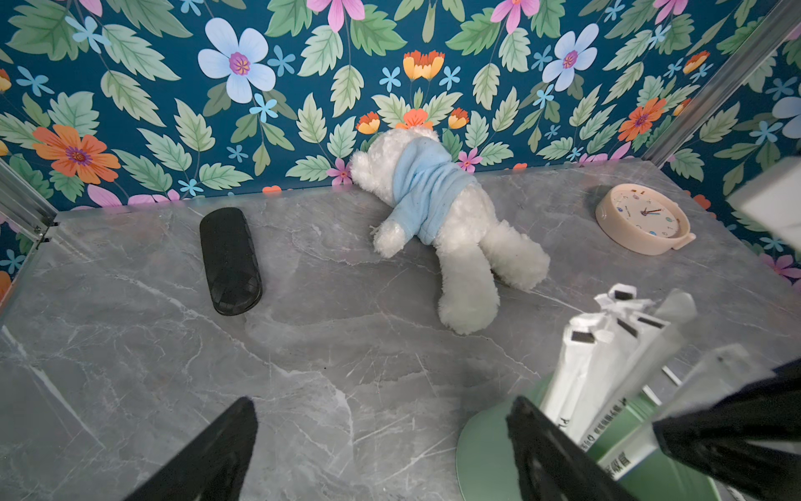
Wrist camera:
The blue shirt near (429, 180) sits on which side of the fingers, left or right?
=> Right
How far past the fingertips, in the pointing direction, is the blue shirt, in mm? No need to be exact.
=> 307 mm
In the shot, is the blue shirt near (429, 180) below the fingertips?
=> No
